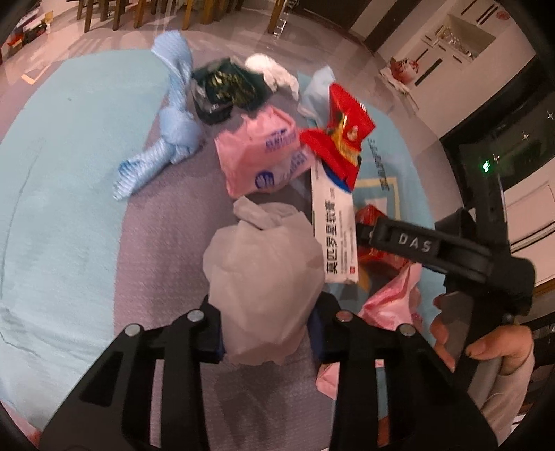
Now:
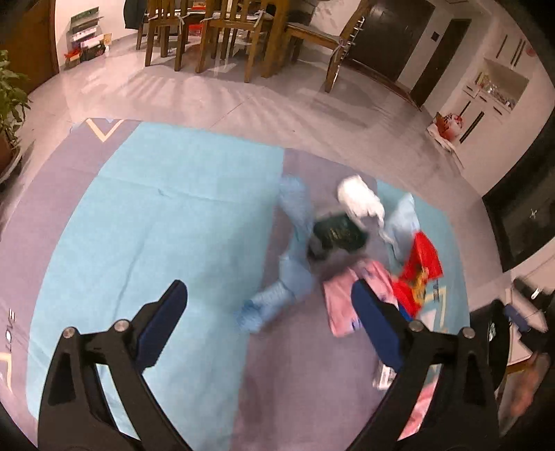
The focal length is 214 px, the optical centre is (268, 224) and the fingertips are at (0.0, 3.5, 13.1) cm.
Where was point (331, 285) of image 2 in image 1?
[223, 136]
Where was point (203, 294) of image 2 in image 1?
[79, 165]
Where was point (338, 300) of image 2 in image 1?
[230, 148]
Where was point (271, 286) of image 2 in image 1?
[153, 145]
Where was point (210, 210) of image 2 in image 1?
[105, 98]
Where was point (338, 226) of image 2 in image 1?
[222, 70]
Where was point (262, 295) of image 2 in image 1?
[141, 154]
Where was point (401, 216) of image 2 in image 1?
[318, 84]
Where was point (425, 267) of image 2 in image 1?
[345, 113]
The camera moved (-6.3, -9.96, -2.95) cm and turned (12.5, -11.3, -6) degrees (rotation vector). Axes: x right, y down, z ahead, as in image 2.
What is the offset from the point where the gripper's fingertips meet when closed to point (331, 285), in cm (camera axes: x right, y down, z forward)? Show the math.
Same point in image 1: (223, 136)
Lens distortion: too large to triangulate
Estimated depth ≈ 20.1 cm
Right of the camera ≈ 6.3 cm
Down from the camera ≈ 6.1 cm
From the fingertips = (right, down, depth) − fingertips = (6.3, 6.1, 20.1) − (0.0, 3.5, 13.1) = (6.3, 2.6, 7.0) cm
If I closed now, would that point be between the fingertips? no
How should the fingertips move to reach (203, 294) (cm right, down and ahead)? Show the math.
Same point in image 1: (79, 165)
Lens distortion: too large to triangulate
Estimated depth ≈ 19.2 cm
Right of the camera ≈ -6.3 cm
Down from the camera ≈ 6.8 cm
From the fingertips = (right, down, depth) − fingertips = (-6.3, 6.8, 19.2) − (0.0, 3.5, 13.1) = (-6.3, 3.3, 6.1) cm
If I closed now, would that point be between the fingertips? no
